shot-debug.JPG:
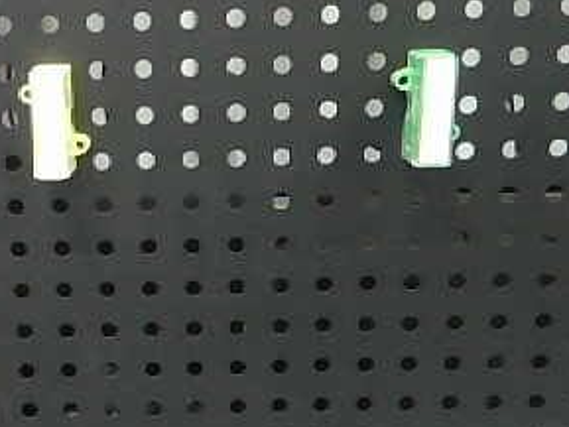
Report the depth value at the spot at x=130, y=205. 0.346 m
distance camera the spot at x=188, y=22 0.336 m
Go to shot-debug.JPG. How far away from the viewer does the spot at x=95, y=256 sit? 0.349 m
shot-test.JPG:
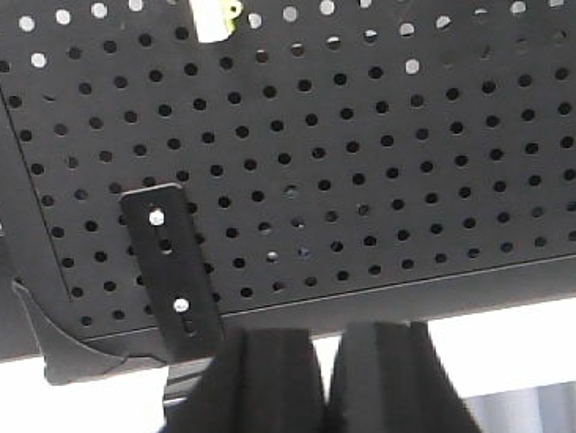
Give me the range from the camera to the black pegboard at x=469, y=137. 0.345 m
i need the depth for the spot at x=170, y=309 0.381 m
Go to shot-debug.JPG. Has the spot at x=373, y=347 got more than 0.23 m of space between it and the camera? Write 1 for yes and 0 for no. 1
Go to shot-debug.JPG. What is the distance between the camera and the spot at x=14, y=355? 0.353 m
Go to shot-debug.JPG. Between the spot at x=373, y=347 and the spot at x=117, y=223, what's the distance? 0.106 m
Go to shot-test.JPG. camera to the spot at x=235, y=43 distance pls 0.335 m
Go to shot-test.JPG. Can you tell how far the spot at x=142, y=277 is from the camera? 0.376 m
